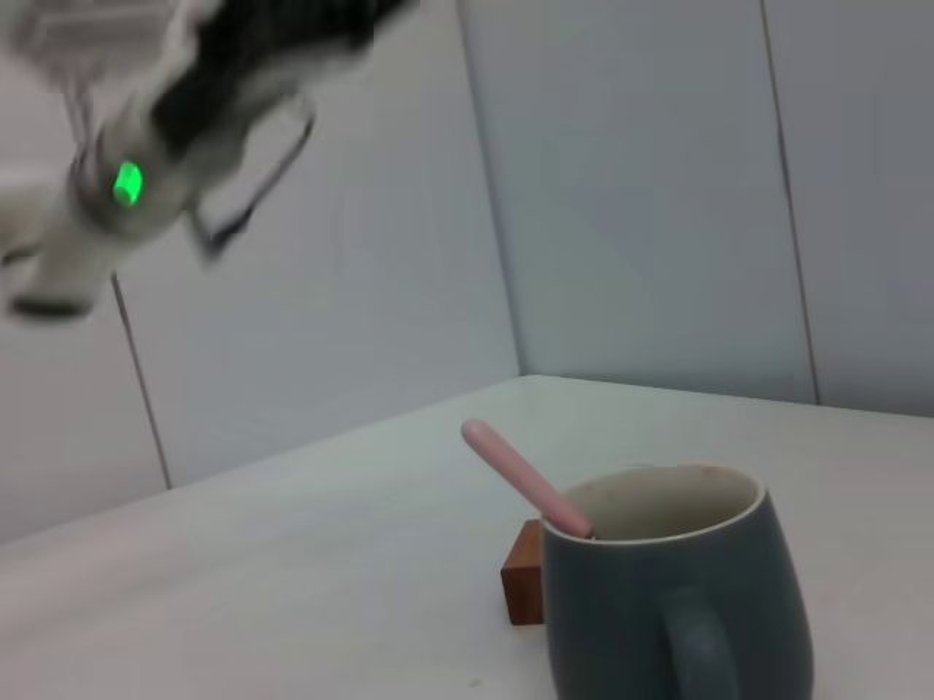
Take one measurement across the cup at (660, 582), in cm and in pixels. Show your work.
Actual size ~ 8.4 cm
Edges: (543, 582), (796, 582)
Apparent size = 796 - 543 = 253 px
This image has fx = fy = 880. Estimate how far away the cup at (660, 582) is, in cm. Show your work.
Depth = focal length * actual size / apparent size = 880 * 8.4 / 253 = 29.2 cm
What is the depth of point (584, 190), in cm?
90.2
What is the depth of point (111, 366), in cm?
80.5
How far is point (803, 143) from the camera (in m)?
0.715
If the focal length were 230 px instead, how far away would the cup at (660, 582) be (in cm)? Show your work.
Depth = focal length * actual size / apparent size = 230 * 8.4 / 253 = 7.6 cm
